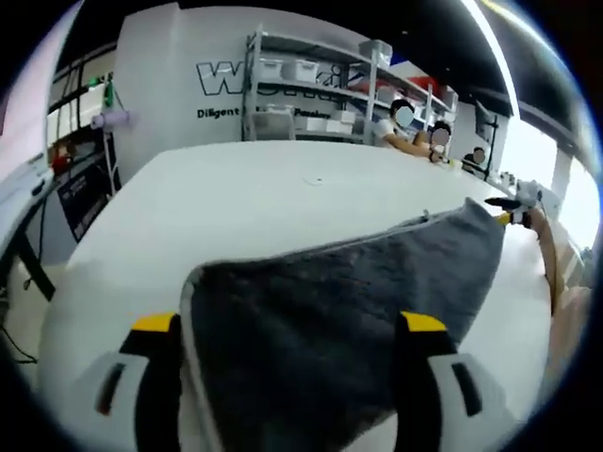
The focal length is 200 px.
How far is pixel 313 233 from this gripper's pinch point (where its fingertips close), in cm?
14.2

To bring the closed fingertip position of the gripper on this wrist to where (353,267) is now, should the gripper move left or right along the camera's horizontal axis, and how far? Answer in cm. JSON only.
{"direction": "right", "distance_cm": 5.9}

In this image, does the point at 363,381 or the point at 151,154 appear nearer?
the point at 363,381

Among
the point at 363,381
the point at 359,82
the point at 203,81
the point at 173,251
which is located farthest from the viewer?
the point at 359,82

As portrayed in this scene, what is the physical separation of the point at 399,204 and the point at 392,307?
27.9 centimetres

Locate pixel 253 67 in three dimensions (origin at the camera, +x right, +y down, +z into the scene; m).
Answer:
(-0.402, -1.507, 1.397)

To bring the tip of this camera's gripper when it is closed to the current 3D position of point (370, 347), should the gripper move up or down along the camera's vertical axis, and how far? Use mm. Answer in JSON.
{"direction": "down", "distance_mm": 37}

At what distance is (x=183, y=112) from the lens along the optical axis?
1770 millimetres

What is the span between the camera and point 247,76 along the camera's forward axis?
1.842 meters

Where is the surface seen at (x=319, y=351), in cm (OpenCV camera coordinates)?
(1.6, 8.5, 11.4)

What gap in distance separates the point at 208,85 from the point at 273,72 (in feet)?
2.745

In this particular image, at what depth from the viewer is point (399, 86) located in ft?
8.087

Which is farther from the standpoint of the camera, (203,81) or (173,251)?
(203,81)

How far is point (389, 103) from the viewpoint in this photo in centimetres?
231.2

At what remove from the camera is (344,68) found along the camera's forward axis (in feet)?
7.429

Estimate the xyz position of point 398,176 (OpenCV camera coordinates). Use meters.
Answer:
(0.322, -0.158, 0.557)

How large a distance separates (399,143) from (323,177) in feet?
3.877

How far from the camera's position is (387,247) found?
21.7cm

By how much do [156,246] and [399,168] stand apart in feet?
2.603

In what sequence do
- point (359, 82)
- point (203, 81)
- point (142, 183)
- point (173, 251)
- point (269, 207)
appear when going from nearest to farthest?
point (173, 251) → point (269, 207) → point (142, 183) → point (203, 81) → point (359, 82)

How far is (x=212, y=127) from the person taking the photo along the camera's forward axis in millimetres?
2062

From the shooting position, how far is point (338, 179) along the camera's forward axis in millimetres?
455

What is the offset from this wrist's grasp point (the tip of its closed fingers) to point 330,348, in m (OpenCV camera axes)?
(0.026, 0.034, -0.008)

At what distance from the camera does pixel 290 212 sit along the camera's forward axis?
0.300 meters

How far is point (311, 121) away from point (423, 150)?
1.349 metres

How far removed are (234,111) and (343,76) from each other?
1.751 meters

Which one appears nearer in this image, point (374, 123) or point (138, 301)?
point (138, 301)
